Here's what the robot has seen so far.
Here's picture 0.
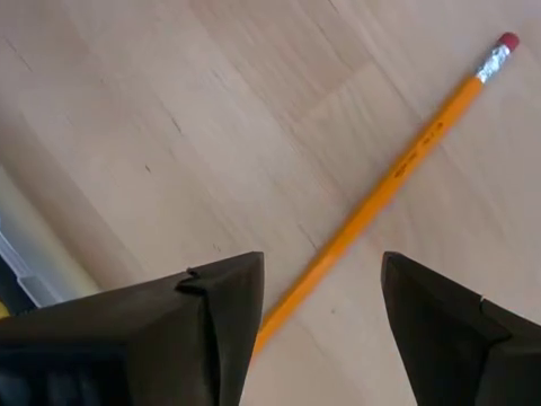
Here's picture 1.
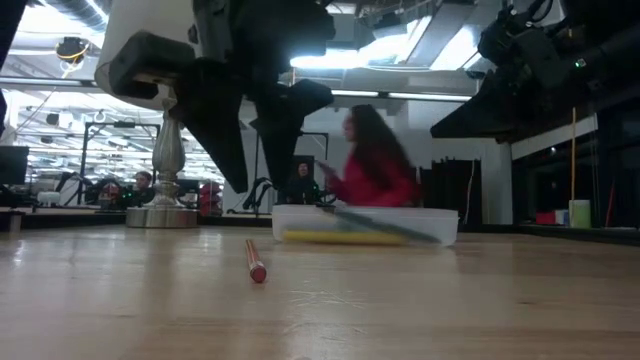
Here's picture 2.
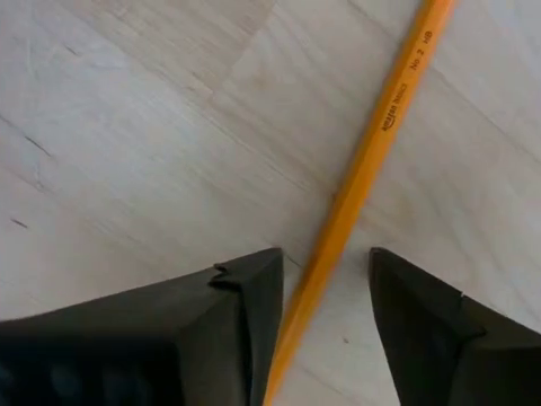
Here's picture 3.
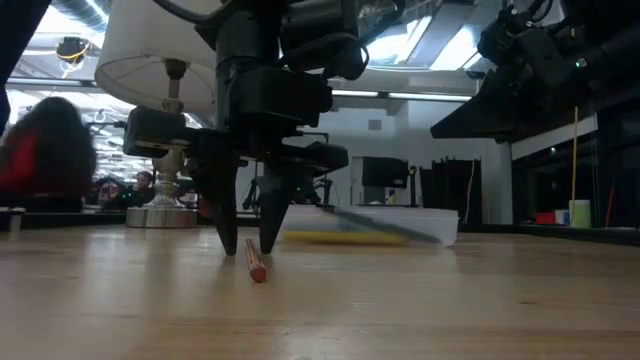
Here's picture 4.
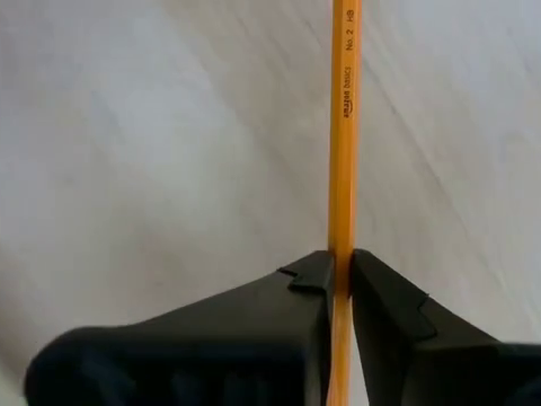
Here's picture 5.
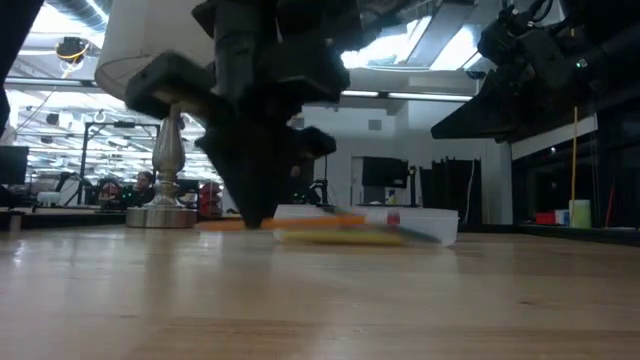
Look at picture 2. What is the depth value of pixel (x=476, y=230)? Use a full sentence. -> Pixel (x=476, y=230) is at a depth of 99 millimetres.
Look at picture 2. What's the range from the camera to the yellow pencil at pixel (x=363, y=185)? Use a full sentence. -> The yellow pencil at pixel (x=363, y=185) is at a depth of 97 millimetres.
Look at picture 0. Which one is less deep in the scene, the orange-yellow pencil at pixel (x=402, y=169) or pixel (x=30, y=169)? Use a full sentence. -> Out of the orange-yellow pencil at pixel (x=402, y=169) and pixel (x=30, y=169), closest to the camera is the orange-yellow pencil at pixel (x=402, y=169).
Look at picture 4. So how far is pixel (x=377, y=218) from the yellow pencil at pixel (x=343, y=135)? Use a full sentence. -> distance from pixel (x=377, y=218) to the yellow pencil at pixel (x=343, y=135) is roughly 45 millimetres
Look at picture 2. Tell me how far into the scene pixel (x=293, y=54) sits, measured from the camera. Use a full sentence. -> Along the camera's viewing axis, pixel (x=293, y=54) is 96 millimetres out.
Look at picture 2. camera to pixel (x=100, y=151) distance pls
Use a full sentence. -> Along the camera's viewing axis, pixel (x=100, y=151) is 104 millimetres out.
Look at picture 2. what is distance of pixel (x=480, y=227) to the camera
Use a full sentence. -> From the lens, pixel (x=480, y=227) is about 99 millimetres away.
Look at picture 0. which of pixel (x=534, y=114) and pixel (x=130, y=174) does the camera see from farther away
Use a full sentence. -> Ranking pixel (x=534, y=114) and pixel (x=130, y=174) by depth, the farther comes out as pixel (x=130, y=174).
